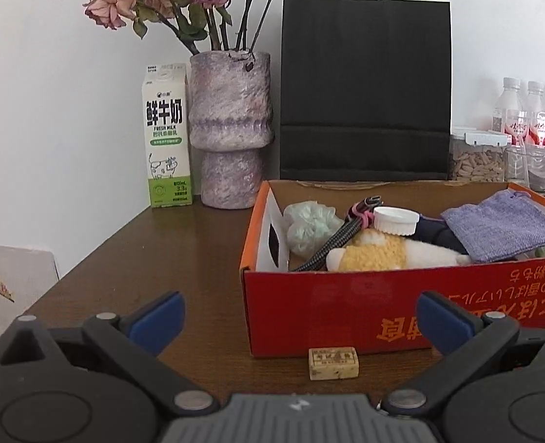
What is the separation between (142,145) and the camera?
0.66 meters

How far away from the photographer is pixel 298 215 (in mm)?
373

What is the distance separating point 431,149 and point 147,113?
43.8 cm

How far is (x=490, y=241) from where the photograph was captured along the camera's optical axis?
0.26 metres

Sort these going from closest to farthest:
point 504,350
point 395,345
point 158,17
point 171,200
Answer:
1. point 504,350
2. point 395,345
3. point 158,17
4. point 171,200

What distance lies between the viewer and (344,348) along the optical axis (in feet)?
0.76

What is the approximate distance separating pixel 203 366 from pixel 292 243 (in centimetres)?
17.3

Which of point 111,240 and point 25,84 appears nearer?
point 111,240

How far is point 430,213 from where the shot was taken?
1.410 feet

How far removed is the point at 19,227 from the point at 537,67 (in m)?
1.22

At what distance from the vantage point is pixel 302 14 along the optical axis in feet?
1.53

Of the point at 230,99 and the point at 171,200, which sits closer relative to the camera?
the point at 230,99

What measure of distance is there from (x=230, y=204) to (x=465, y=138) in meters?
0.37

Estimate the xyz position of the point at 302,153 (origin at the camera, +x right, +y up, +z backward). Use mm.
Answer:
(43, 99, -524)

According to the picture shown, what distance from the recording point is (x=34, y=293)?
32.27 inches

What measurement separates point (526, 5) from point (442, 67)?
312 mm

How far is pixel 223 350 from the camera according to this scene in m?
0.25

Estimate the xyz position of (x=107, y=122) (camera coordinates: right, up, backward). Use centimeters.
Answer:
(-33.0, 19.1, -65.3)

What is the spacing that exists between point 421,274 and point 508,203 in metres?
0.20

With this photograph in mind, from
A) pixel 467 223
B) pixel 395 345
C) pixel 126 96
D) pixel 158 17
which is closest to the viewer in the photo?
pixel 395 345

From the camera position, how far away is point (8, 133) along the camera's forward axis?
0.69 m

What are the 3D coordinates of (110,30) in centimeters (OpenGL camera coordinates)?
(-32.5, 36.6, -59.2)

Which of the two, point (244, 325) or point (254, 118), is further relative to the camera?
point (254, 118)
